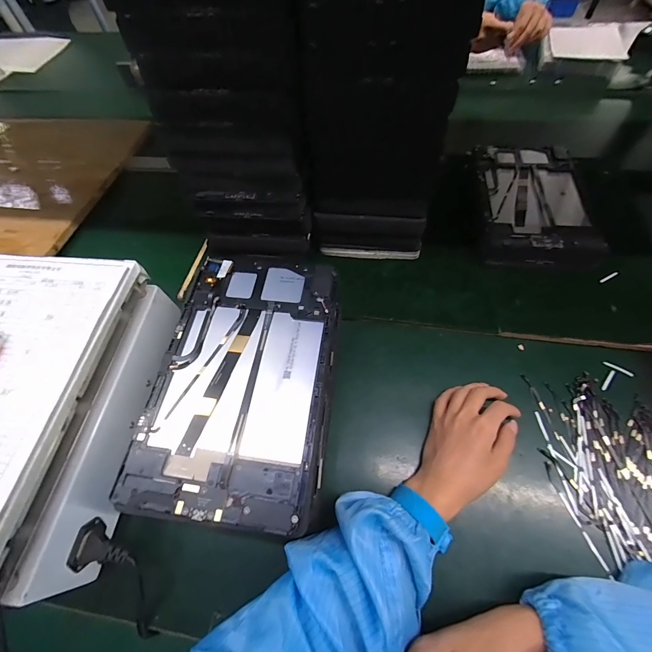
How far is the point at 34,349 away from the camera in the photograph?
0.292m

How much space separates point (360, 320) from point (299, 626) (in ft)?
1.023

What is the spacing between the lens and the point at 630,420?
359 mm

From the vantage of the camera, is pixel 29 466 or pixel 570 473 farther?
pixel 570 473

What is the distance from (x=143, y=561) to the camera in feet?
1.080

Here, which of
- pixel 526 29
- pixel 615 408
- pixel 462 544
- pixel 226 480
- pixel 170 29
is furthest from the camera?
pixel 526 29

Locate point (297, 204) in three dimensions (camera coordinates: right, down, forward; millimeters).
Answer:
(-36, -156, 408)

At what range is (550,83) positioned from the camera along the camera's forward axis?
0.800 m

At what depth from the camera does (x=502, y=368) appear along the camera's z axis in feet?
1.314

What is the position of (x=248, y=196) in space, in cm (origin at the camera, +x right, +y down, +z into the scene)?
(-9.8, -16.3, 40.0)

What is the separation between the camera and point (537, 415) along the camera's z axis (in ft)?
1.214

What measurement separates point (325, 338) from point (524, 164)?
493mm

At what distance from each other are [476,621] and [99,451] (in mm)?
366

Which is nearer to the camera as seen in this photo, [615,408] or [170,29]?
[170,29]

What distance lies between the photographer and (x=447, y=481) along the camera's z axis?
302 mm

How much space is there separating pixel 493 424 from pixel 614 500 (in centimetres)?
14.8

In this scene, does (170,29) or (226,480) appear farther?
(170,29)

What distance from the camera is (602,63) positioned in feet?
2.599

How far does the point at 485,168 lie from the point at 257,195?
398 millimetres

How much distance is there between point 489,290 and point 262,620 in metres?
0.437

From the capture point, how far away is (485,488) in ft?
0.997

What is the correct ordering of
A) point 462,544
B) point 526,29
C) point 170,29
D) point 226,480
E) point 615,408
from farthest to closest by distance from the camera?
point 526,29 > point 615,408 > point 462,544 > point 170,29 > point 226,480

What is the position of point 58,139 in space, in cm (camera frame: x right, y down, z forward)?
(-57.1, -39.8, 67.8)
